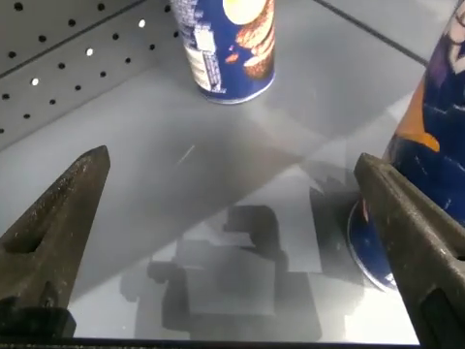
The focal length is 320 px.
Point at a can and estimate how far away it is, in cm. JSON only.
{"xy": [225, 25], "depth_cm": 19.4}
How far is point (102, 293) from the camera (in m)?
0.198
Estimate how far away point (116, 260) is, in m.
0.207
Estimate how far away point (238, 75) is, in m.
0.229
